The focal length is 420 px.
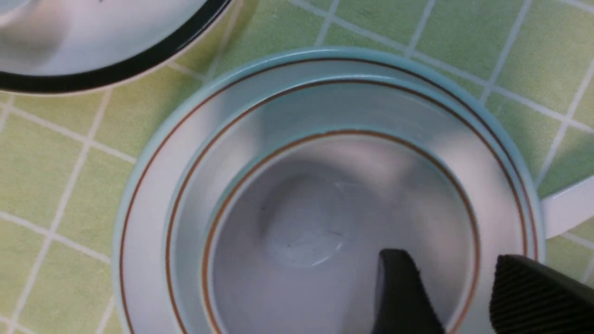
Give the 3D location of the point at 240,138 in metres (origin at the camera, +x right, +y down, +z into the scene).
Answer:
(-0.024, -0.014, 0.172)

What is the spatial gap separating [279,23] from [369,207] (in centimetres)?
8.8

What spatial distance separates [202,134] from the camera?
0.169 meters

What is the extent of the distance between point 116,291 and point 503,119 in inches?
7.00

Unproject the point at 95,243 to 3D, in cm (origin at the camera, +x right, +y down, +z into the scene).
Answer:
(-9.0, 3.2, 18.8)

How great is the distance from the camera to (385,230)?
0.181 m

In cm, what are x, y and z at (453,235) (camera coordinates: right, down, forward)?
(6.6, 2.7, 17.8)

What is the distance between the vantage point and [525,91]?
0.183 m

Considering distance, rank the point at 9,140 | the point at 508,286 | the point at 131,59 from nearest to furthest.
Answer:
the point at 508,286 → the point at 131,59 → the point at 9,140

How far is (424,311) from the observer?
89mm

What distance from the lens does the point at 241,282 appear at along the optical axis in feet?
0.595

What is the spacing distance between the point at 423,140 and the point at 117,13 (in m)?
0.139

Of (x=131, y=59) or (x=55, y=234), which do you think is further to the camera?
(x=55, y=234)

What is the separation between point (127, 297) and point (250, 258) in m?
0.051

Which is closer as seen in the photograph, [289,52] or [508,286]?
[508,286]

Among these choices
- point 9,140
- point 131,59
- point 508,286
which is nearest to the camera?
point 508,286

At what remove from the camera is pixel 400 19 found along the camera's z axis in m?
0.181

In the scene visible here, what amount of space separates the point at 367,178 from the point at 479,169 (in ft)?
0.146

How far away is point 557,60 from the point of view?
0.597 feet

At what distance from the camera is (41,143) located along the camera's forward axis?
0.607 feet

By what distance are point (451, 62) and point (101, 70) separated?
14.5cm

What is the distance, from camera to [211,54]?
0.183 m
